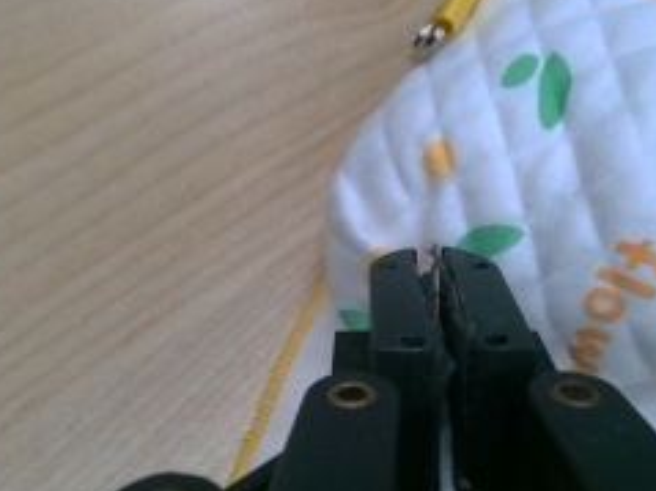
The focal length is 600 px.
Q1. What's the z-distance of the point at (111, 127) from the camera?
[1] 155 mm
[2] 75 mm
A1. [1] 155 mm

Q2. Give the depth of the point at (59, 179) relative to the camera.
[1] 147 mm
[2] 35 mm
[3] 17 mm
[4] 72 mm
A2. [1] 147 mm

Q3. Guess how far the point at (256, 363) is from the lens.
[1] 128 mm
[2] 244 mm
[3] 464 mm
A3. [1] 128 mm

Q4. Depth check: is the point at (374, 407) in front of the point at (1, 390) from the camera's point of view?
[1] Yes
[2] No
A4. [1] Yes

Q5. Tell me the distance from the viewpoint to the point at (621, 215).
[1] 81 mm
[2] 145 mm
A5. [1] 81 mm

